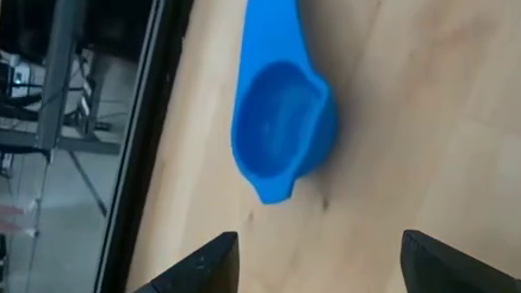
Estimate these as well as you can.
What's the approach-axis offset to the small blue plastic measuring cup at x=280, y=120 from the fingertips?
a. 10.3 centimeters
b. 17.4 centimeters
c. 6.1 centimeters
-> c
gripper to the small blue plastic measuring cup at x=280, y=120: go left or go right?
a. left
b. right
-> a
